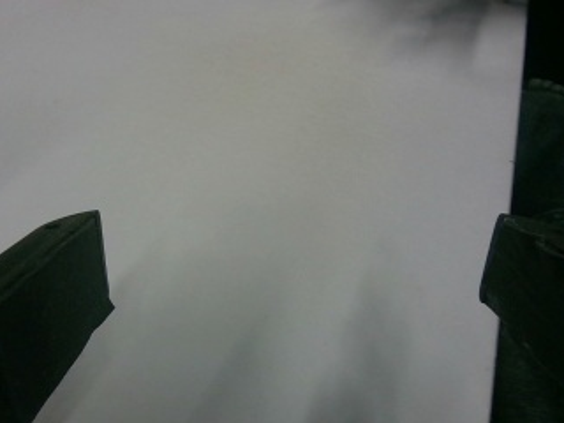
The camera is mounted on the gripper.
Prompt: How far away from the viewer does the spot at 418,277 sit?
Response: Approx. 16.7 centimeters

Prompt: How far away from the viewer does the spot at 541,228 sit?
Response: Approx. 8.1 centimeters

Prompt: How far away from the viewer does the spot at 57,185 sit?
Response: Approx. 18.4 centimeters

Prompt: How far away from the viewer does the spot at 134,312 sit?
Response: Approx. 14.5 centimeters

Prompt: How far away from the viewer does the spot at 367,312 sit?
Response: Approx. 15.4 centimeters

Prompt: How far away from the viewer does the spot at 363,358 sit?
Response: Approx. 14.2 centimeters

